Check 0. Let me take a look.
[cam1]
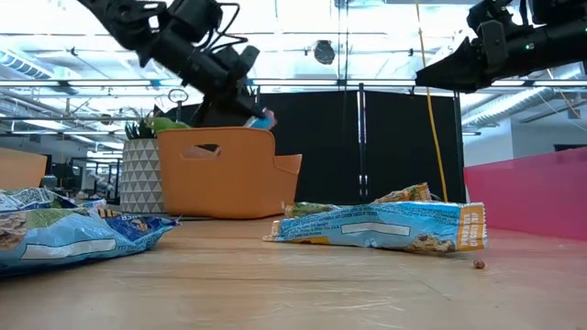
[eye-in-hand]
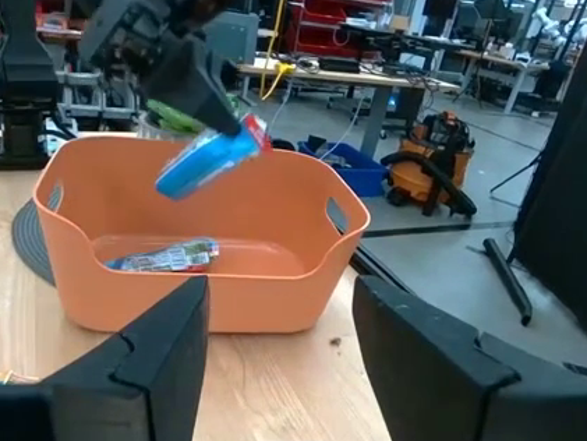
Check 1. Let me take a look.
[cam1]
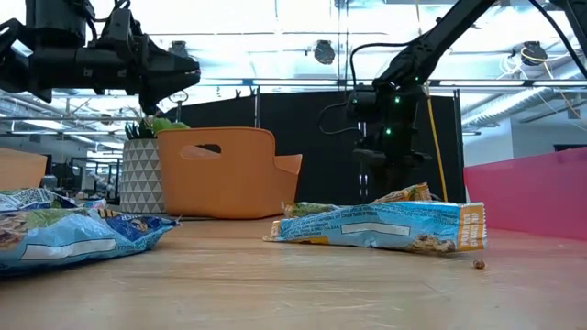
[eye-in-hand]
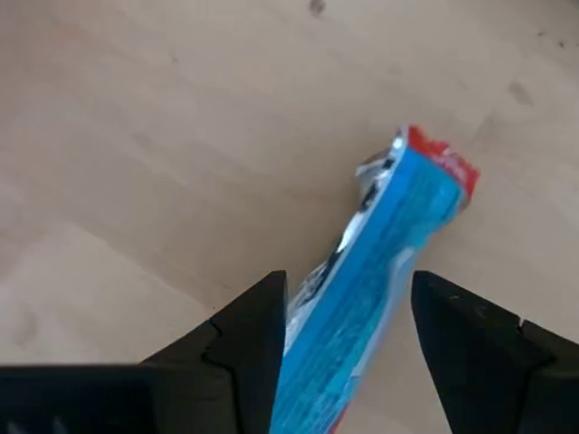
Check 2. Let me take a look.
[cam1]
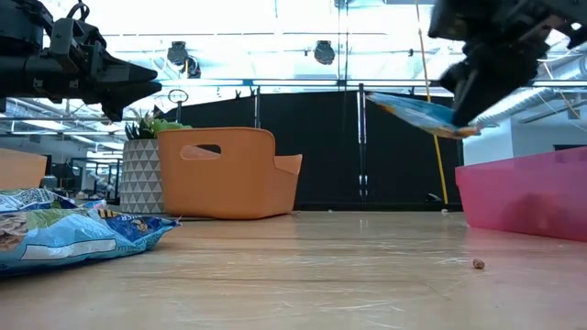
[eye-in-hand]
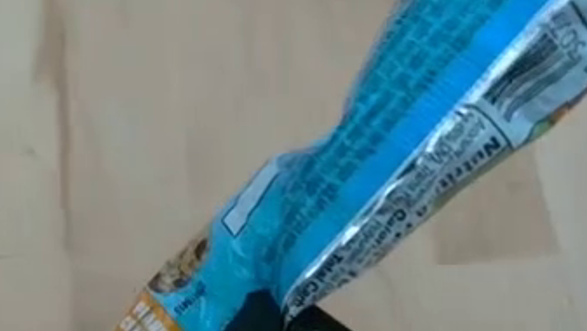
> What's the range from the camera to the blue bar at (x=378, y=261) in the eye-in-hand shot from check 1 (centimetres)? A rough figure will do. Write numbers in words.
Nine centimetres
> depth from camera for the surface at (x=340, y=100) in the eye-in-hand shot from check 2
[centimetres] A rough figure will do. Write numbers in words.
Twenty-four centimetres
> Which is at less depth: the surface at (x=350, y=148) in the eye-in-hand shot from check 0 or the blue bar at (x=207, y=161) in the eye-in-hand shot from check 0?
The blue bar at (x=207, y=161) in the eye-in-hand shot from check 0
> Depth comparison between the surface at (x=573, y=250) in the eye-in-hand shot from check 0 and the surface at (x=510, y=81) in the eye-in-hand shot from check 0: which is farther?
The surface at (x=510, y=81) in the eye-in-hand shot from check 0
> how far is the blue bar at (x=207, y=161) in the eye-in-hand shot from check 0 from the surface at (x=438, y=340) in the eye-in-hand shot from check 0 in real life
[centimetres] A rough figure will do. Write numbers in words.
Twenty-nine centimetres
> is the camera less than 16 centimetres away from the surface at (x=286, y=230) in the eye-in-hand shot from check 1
Yes
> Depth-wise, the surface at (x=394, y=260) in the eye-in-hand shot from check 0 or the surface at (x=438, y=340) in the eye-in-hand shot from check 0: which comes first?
The surface at (x=438, y=340) in the eye-in-hand shot from check 0
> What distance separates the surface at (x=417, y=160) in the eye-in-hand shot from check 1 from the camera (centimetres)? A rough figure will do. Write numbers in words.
Nine centimetres
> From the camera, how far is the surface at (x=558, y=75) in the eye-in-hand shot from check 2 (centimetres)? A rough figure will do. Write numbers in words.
Eight centimetres
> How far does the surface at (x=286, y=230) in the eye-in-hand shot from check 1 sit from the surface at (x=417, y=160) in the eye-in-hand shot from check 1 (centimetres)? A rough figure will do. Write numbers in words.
Five centimetres
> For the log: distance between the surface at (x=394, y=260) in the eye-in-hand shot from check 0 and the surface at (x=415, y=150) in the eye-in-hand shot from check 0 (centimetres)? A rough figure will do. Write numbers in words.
Eighty-six centimetres
